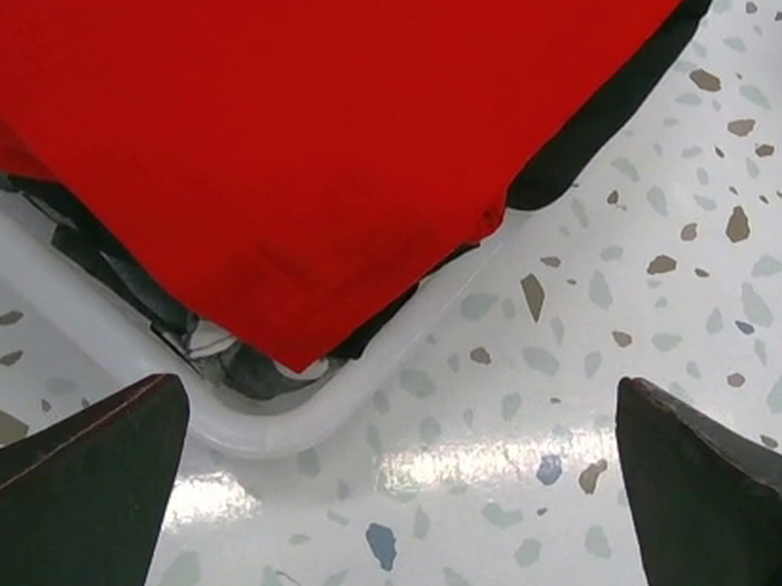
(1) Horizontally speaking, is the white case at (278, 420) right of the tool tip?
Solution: no
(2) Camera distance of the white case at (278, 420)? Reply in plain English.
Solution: That's 10.0 inches.
